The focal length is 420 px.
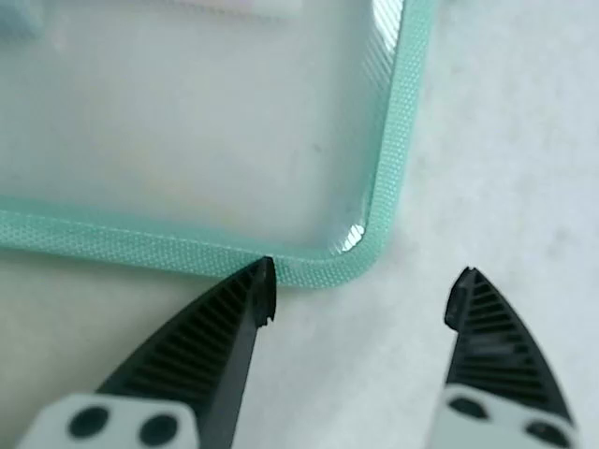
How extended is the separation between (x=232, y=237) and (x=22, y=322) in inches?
3.03

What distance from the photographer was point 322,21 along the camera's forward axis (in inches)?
6.36

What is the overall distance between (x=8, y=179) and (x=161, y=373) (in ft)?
0.35

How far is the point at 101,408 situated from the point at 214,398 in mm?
20

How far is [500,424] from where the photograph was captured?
0.08 meters

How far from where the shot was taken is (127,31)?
0.16 meters

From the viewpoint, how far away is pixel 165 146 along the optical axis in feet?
0.51

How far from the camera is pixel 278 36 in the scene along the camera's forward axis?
16.1cm

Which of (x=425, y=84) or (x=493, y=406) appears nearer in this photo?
(x=493, y=406)

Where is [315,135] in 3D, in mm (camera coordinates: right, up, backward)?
(2, 34, -159)

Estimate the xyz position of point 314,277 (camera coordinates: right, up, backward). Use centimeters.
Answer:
(0.2, -1.9, -15.6)

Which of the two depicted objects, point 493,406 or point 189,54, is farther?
point 189,54

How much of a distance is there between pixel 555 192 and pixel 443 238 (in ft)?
0.17

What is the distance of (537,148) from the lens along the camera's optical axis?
0.572ft

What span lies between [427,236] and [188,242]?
0.294 ft

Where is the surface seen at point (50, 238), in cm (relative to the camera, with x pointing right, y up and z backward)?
(-8.7, -0.4, -14.3)

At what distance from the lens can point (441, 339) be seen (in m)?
0.16

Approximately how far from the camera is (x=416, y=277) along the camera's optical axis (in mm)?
162

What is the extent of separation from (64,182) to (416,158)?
0.427 ft

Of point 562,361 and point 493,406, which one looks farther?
point 562,361

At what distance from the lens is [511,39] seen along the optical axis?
0.17 meters
